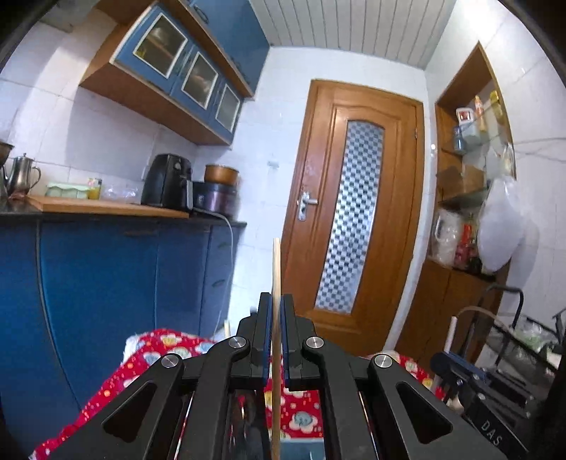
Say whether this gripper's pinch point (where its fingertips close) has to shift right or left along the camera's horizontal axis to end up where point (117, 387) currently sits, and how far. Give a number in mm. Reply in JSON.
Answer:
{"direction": "left", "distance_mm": 216}

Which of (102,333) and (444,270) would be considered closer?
(102,333)

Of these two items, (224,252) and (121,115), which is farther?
(224,252)

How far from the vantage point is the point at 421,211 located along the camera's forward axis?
1.203 m

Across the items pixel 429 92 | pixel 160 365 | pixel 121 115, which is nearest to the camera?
pixel 160 365

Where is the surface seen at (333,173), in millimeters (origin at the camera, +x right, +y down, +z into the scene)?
(351, -434, 1309)

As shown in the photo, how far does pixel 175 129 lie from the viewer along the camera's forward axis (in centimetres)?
115.8

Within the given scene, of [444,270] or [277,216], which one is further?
[277,216]

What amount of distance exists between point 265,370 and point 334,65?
1.921m

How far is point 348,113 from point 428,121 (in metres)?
0.636

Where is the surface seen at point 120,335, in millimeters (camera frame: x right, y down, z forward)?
(-546, 322, 557)

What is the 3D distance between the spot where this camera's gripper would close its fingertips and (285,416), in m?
0.231

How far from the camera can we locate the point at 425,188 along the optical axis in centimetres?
118.5

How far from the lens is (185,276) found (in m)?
0.931

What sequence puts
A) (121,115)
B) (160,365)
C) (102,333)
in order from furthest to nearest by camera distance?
(121,115) → (102,333) → (160,365)

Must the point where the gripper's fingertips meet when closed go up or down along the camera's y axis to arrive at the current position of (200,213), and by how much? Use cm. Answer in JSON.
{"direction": "up", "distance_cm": 19.4}

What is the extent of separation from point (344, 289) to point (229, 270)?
75.7cm

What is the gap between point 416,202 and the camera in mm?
1206

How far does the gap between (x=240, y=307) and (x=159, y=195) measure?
0.963 meters

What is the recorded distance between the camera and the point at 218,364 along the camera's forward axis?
0.215 feet

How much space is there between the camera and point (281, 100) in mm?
1370

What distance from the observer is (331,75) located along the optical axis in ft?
4.174

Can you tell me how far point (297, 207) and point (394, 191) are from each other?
64.9cm

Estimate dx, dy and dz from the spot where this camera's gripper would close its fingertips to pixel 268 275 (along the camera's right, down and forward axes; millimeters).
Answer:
(-67, 185, 1330)

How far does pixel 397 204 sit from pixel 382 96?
81.7 cm

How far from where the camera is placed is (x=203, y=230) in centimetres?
101.0

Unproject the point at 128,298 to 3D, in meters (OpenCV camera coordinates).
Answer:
(-0.507, 0.191, 0.599)
